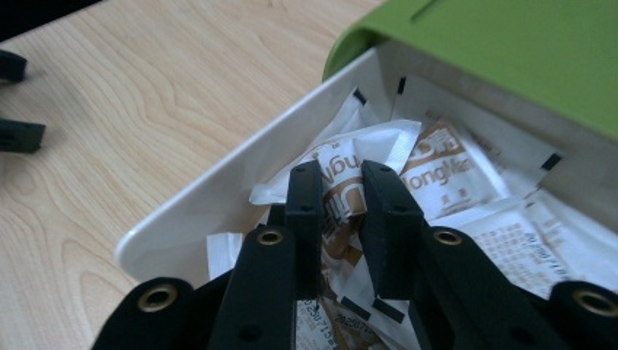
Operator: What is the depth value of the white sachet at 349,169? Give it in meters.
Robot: approximately 0.094 m
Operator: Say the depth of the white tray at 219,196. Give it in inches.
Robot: approximately 4.0 in
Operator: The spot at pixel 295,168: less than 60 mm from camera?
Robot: no
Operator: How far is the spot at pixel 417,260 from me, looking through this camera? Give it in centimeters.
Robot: approximately 7.2 cm
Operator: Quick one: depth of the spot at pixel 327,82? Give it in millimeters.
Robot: approximately 109 mm
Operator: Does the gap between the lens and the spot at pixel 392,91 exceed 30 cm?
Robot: no
